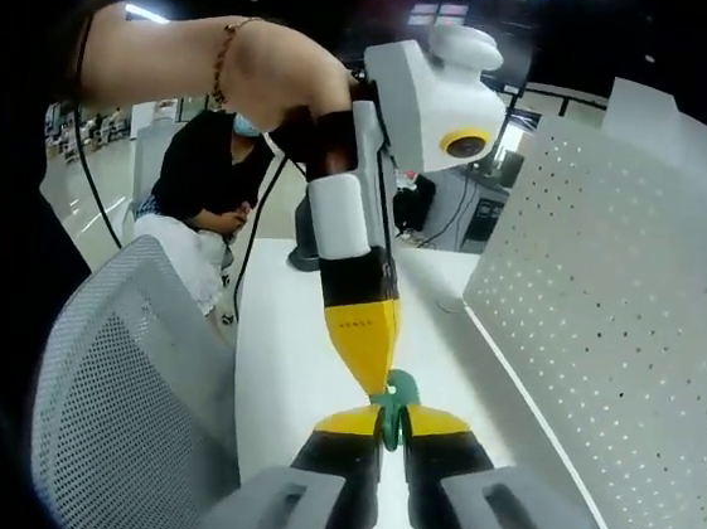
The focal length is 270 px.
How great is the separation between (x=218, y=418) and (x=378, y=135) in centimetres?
27.9

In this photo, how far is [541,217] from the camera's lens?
30.2 cm

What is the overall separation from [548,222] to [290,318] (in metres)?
0.38

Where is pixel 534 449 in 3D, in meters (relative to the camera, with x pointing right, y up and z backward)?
(0.226, -0.239, -0.221)

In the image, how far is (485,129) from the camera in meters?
0.11

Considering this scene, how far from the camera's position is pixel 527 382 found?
11.75 inches

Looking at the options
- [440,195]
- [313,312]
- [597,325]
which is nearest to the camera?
[597,325]

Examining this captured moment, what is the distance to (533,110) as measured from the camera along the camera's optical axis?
2969mm

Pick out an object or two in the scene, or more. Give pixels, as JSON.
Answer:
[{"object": "seated person", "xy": [209, 166]}, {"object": "perforated mounting plate", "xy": [625, 336]}]

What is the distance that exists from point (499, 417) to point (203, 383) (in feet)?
1.16

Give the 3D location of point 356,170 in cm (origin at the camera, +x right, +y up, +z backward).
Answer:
(0.0, 3.7, -10.2)

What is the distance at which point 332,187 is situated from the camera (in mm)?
98

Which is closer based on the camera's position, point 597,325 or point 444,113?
point 444,113

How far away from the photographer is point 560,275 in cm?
26.8

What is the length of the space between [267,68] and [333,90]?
0.05 metres

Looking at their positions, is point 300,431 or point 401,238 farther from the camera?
point 401,238

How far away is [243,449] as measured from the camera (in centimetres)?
19.7

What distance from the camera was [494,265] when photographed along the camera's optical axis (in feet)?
1.28
